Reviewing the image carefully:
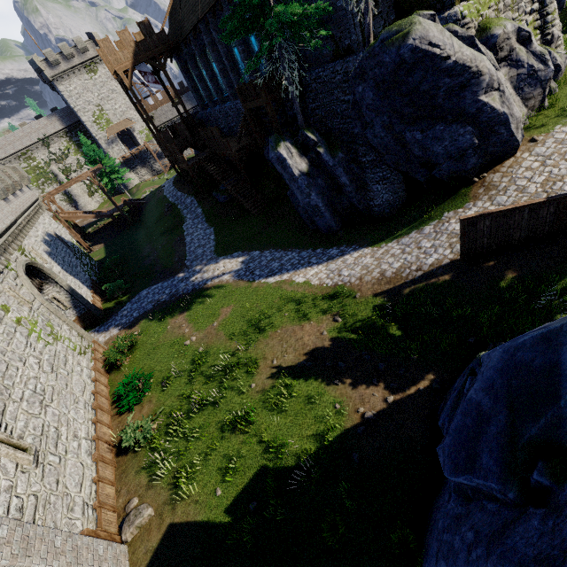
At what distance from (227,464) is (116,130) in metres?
63.9

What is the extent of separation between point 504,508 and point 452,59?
44.1ft

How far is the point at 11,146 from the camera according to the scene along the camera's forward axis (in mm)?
49562

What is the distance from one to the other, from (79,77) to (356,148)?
58.1 meters

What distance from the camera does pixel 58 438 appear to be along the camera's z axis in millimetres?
10648

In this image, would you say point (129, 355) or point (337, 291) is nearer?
point (337, 291)

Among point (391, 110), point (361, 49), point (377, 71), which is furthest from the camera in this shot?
point (361, 49)

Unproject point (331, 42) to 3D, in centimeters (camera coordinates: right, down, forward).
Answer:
(259, -1297, 1523)

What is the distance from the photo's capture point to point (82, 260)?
2905 centimetres

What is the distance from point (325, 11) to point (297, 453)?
1884 cm

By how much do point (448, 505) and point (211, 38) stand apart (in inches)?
1277

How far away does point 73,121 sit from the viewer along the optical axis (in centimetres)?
5262

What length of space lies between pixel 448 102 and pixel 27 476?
775 inches

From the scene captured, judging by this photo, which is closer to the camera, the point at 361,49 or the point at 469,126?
the point at 469,126

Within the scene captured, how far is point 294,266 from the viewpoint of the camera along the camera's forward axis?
1756 centimetres

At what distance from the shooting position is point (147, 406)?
45.3 ft

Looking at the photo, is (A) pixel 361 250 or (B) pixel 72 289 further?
(B) pixel 72 289

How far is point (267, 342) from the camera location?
1382 cm

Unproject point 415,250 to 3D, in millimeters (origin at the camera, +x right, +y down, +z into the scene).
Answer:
(6117, -1534, 13094)

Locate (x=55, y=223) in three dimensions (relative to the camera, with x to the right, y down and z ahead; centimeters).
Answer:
(-2385, -625, 2964)

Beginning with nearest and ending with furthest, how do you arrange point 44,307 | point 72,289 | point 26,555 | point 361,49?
point 26,555 < point 361,49 < point 44,307 < point 72,289

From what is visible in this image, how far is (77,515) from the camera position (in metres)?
9.18

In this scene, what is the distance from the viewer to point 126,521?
982 cm
